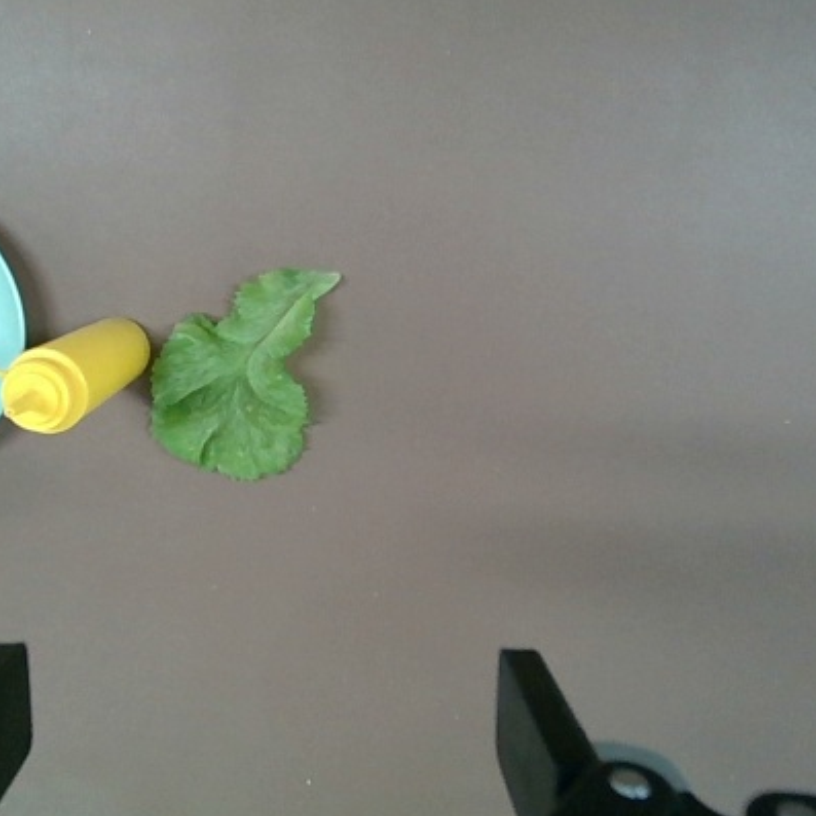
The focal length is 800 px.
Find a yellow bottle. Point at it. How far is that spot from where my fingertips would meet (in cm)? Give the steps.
Where the fingertips would meet: pixel (271, 667), depth ~ 16.4 cm
Yellow bottle: pixel (75, 373), depth ~ 43.0 cm
Ahead = object depth - fingertip depth = 43.0 - 16.4 = 26.6 cm
Right of the fingertips ~ -12.4 cm
Down from the fingertips ~ -6.2 cm
Total distance = sqrt(ahead**2 + right**2 + down**2) = sqrt(26.6**2 + (-12.4)**2 + (-6.2)**2) = 30.0 cm
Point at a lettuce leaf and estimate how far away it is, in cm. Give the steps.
Position in the image: (229, 414)
Edges: (214, 469), (256, 278)
Size in the image = sqrt((256 - 214)**2 + (469 - 278)**2) = 196 px
True size ~ 14.0 cm
Distance from the camera = focal length * true size / size in the image = 800 * 14.0 / 196 = 57.1 cm
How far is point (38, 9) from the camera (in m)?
0.524
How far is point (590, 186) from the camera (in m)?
0.524
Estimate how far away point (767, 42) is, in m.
0.500
